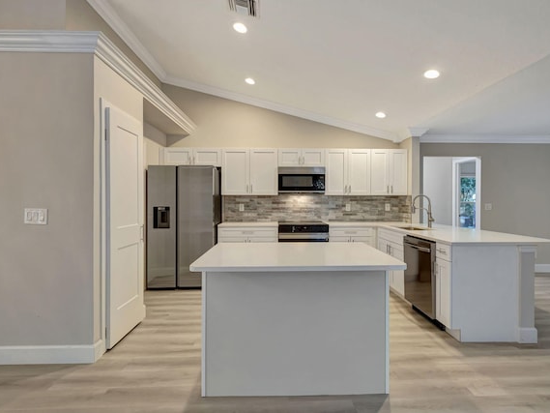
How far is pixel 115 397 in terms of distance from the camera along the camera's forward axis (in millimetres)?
2012

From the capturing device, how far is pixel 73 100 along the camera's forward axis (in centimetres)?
248

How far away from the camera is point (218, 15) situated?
3.00 m

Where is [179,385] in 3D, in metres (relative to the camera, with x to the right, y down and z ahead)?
(-0.65, 1.21, 2.13)

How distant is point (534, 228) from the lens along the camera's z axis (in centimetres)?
525

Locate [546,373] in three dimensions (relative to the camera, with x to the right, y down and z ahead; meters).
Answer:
(1.96, 1.21, 2.21)

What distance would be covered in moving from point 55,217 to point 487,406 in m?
3.26

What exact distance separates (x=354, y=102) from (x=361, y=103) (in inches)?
4.1

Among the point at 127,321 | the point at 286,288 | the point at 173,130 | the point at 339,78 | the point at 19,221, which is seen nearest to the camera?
the point at 286,288

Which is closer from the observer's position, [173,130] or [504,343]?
[504,343]

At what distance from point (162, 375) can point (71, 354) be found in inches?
31.0

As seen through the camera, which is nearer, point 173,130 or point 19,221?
point 19,221

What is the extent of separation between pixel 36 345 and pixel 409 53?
3933 mm

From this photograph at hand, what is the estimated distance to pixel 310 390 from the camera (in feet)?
6.46

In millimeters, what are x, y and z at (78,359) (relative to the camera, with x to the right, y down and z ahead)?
(-1508, 1175, 2441)

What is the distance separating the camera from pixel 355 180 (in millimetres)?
4986

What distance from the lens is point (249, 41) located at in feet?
10.8

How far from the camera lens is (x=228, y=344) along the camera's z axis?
1943 millimetres

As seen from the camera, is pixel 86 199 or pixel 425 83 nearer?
pixel 86 199

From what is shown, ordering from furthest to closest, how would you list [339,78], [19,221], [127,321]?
[339,78]
[127,321]
[19,221]

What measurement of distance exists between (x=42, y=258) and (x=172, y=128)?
2768 millimetres

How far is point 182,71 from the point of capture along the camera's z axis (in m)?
4.70

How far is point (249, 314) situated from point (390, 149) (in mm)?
3991
